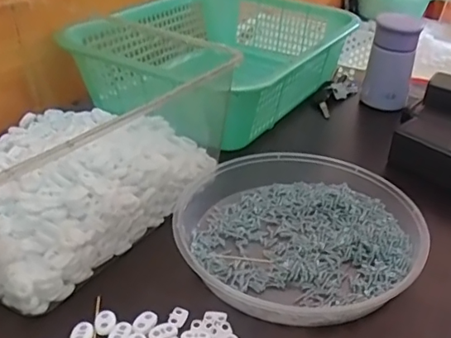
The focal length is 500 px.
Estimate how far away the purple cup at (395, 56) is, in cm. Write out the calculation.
Edges: (401, 13), (380, 111)
True span ≈ 14.9 cm
Span in the image = √((401 - 380)² + (111 - 13)²) = 100 px
Depth = focal length · true span / span in the image = 500 · 14.9 / 100 = 74.5 cm
